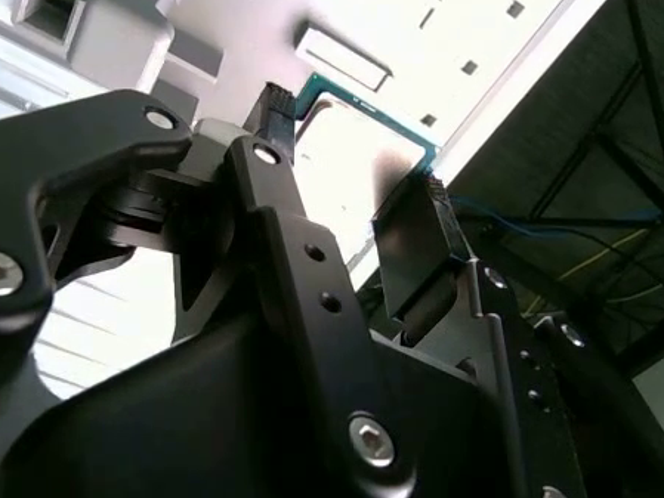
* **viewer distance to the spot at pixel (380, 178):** 15.5 cm
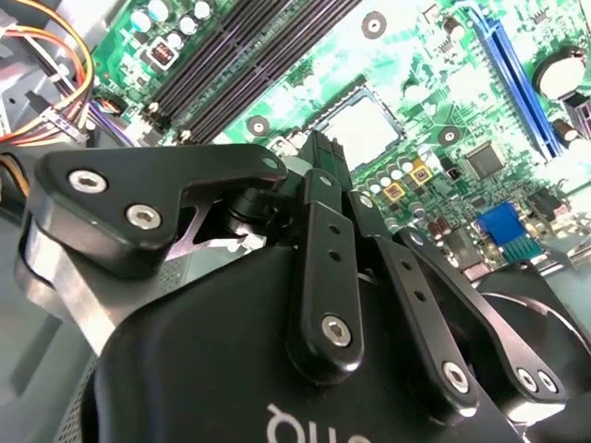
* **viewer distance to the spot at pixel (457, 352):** 8.1 cm
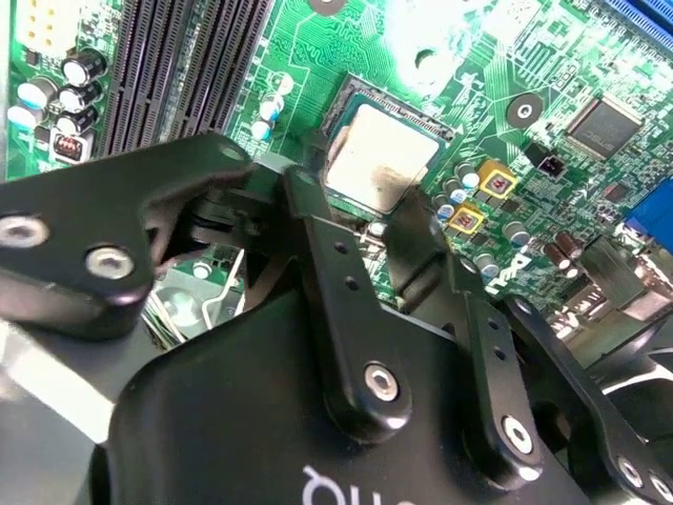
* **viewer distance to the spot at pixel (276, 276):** 10.2 cm
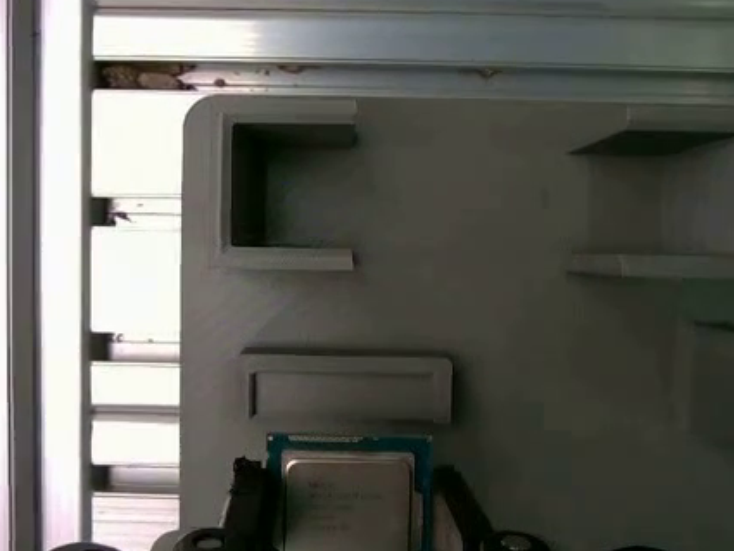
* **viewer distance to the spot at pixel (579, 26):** 20.2 cm
